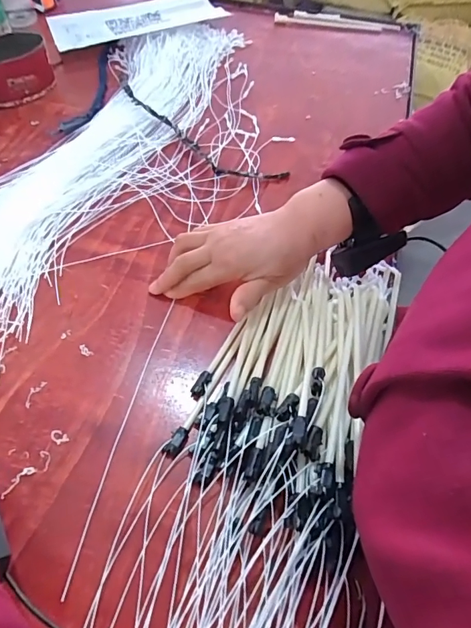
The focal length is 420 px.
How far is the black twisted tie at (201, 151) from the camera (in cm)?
56.1
